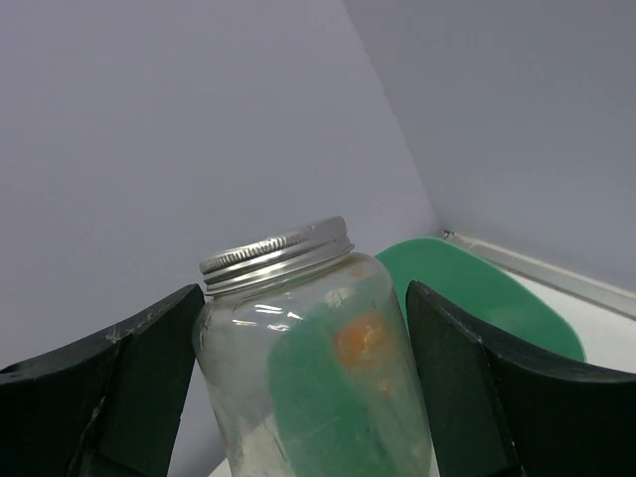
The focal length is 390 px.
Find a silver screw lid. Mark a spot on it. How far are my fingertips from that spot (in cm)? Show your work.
Where the fingertips would meet: at (306, 292), depth: about 14.9 cm
Silver screw lid: at (278, 258), depth: about 13.0 cm
Ahead = object depth - fingertip depth = 13.0 - 14.9 = -1.9 cm
Right of the fingertips: about -0.8 cm
Down from the fingertips: about -1.3 cm
Total distance = sqrt(ahead^2 + right^2 + down^2) = sqrt((-1.9)^2 + (-0.8)^2 + (-1.3)^2) = 2.4 cm
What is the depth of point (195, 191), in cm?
49.7
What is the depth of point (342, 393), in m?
0.124
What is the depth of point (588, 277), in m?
0.547
